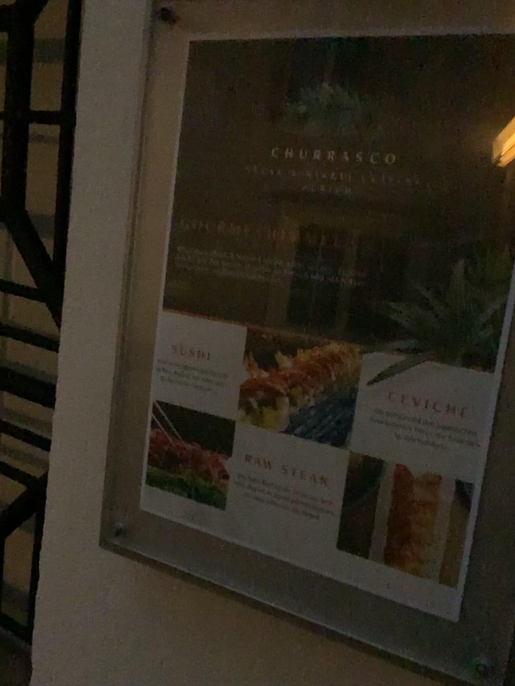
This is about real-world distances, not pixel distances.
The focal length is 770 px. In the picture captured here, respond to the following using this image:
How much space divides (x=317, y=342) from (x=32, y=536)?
1199 mm

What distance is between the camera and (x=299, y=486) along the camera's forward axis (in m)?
0.63

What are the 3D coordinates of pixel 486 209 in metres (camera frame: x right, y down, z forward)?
(0.16, -0.09, 0.54)

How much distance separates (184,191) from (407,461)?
294 mm

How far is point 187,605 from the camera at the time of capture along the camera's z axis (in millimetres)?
749

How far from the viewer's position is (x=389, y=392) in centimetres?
58

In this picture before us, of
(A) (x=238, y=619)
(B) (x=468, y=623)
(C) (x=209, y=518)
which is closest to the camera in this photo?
(B) (x=468, y=623)

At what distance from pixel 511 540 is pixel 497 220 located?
0.75 feet

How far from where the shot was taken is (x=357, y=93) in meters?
0.58

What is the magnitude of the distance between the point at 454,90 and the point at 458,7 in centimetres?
6

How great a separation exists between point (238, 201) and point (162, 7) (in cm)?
19

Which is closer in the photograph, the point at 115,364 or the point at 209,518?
the point at 209,518

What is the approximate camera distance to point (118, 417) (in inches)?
28.9

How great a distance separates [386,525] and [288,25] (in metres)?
0.40

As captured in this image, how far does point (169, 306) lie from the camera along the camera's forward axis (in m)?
0.68

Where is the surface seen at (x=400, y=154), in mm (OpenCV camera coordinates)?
(105, -138, 565)

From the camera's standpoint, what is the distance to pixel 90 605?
2.62 ft

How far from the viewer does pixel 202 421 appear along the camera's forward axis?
668 mm

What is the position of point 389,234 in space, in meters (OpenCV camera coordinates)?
(0.10, -0.08, 0.57)

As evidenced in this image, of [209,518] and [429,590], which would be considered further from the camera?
[209,518]

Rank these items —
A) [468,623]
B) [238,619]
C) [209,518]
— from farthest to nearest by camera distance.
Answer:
[238,619], [209,518], [468,623]

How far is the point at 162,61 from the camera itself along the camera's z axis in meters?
0.67

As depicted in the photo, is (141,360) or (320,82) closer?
(320,82)
